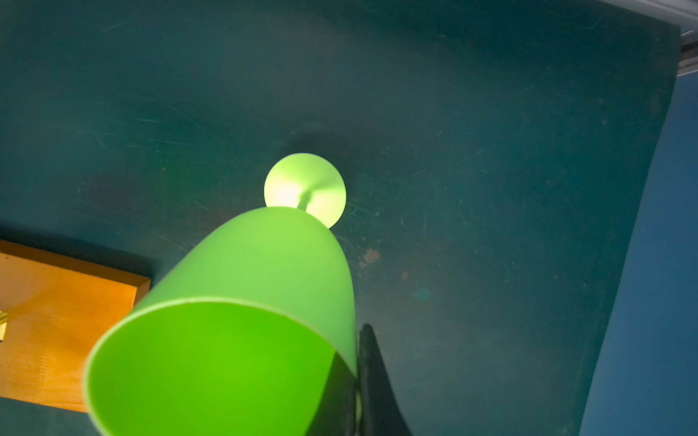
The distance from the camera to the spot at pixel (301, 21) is 225 mm.
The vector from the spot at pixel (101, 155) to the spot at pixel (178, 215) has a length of 80 mm.
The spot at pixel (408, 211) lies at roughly 253 mm from the camera.
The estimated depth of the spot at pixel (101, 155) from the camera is 220 mm.
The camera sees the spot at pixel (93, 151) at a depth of 219 mm.
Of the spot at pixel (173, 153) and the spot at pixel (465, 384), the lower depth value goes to the spot at pixel (173, 153).
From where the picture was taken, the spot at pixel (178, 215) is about 231 mm away.
